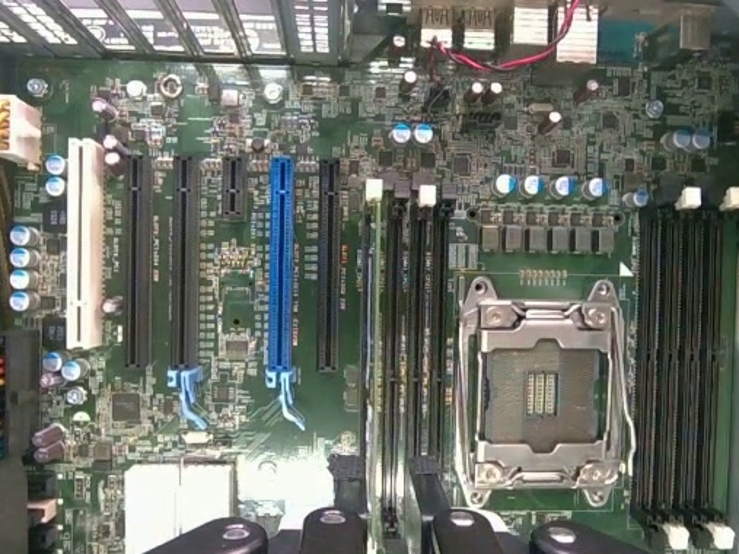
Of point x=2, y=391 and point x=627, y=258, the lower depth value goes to point x=2, y=391.
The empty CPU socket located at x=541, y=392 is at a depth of 25.5 centimetres.
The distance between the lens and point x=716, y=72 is 26.6 centimetres.
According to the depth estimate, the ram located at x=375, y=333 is 25.0 centimetres from the camera.
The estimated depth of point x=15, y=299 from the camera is 23.5 centimetres.
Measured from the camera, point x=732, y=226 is 26.4 centimetres away.
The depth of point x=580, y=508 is 25.8 centimetres.
